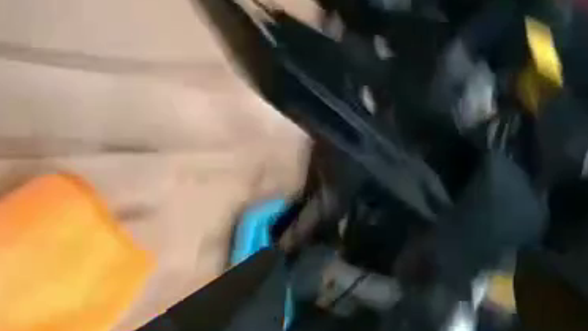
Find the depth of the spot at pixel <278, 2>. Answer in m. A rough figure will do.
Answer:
It's roughly 0.42 m from the lens.
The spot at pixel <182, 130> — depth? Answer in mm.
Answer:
The depth is 356 mm.
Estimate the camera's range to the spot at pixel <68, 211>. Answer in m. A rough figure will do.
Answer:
Its depth is about 0.26 m.
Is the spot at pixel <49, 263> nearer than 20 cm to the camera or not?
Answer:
Nope.
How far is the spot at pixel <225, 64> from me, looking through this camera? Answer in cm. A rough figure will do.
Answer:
It's 38 cm away.
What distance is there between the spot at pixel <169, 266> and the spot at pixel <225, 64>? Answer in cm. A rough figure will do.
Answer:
Close to 15 cm.
